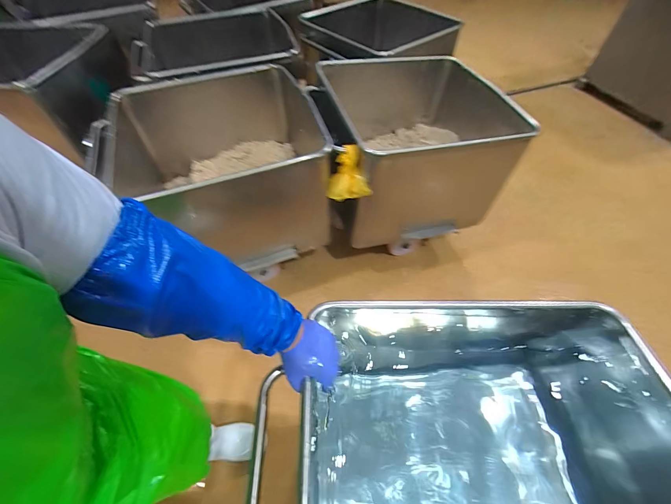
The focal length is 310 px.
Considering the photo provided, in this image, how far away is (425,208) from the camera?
120.7cm

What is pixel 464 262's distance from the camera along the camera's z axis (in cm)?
161.0

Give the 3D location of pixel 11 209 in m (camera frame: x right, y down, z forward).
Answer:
(-0.210, -0.028, 0.200)

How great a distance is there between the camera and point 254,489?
484 millimetres

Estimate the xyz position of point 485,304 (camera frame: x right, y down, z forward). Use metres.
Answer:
(0.320, 0.111, 0.659)

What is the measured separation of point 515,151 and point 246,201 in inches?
38.81

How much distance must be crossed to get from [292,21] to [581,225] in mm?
1919

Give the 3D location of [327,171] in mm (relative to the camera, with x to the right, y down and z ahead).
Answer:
(-26, -272, 1042)

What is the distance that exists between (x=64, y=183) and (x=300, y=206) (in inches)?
35.45

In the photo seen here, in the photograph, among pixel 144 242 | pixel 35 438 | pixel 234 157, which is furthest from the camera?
pixel 234 157

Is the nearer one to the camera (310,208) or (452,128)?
(310,208)

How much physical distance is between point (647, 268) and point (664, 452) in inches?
55.67

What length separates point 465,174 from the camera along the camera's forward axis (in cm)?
113.9

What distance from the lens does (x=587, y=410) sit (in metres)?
0.688

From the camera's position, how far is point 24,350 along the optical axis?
0.200m

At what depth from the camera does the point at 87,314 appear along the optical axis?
297 mm

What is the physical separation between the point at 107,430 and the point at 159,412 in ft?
0.322

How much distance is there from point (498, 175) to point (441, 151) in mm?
322

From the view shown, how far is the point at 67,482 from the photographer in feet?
0.831

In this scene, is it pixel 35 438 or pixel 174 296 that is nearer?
pixel 35 438

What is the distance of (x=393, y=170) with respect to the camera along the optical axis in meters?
1.014

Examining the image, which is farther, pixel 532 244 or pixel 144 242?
pixel 532 244

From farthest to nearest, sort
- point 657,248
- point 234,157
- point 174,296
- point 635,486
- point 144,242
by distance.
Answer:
1. point 657,248
2. point 234,157
3. point 635,486
4. point 174,296
5. point 144,242
